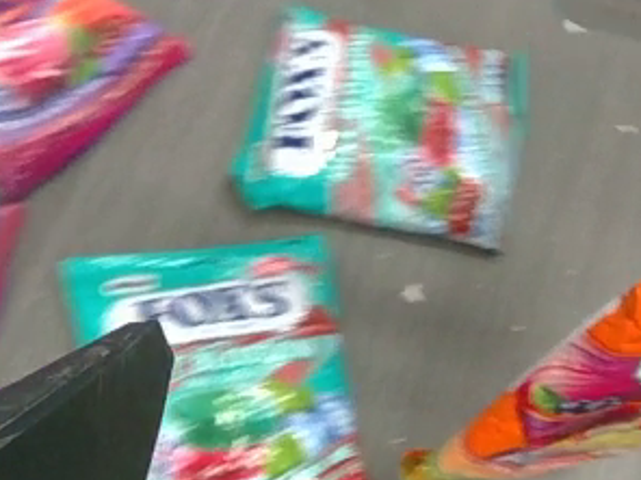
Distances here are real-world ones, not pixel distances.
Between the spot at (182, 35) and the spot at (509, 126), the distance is 20.4 cm.
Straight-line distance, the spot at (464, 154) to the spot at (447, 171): 1.5 cm.
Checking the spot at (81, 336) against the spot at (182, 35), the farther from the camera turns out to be the spot at (182, 35).
